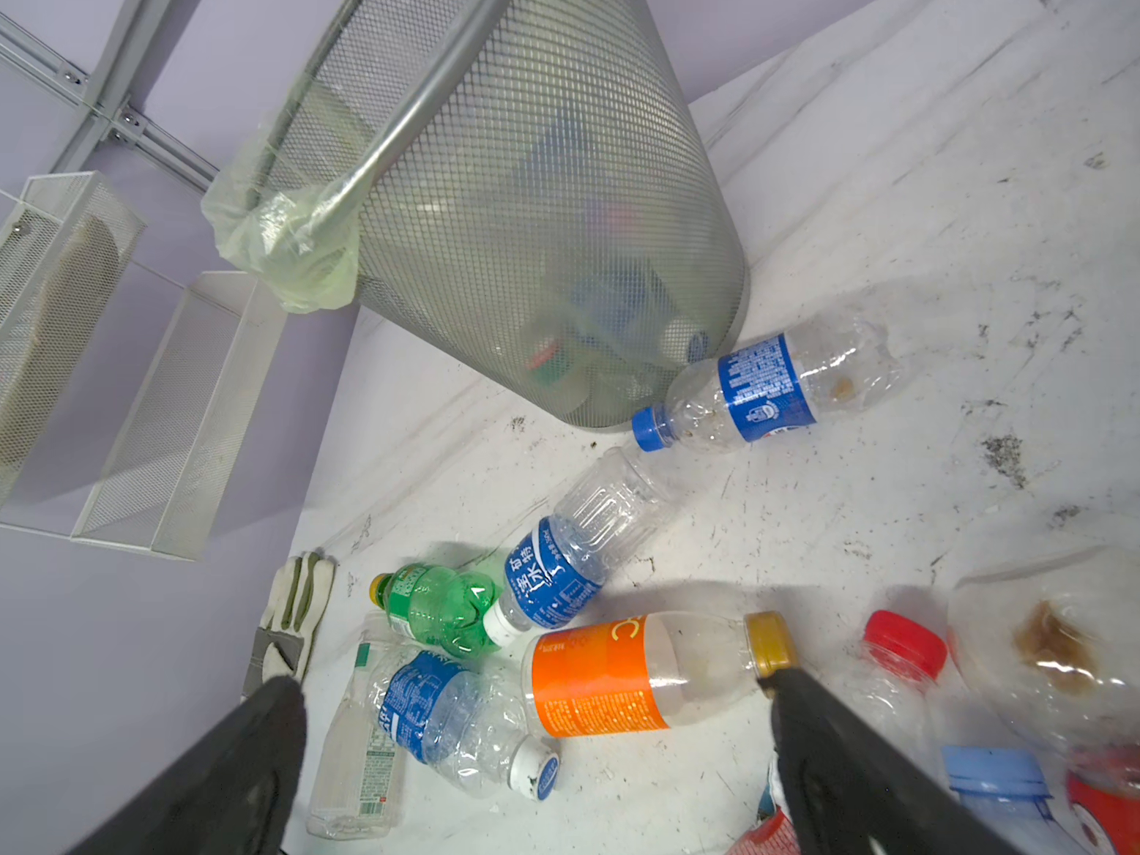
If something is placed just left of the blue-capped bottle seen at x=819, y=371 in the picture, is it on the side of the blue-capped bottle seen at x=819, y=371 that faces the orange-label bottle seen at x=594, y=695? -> Yes
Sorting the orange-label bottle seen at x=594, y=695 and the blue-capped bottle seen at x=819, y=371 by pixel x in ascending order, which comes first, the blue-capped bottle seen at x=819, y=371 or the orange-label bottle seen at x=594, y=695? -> The orange-label bottle
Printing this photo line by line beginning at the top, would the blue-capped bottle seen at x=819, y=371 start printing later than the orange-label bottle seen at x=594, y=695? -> No
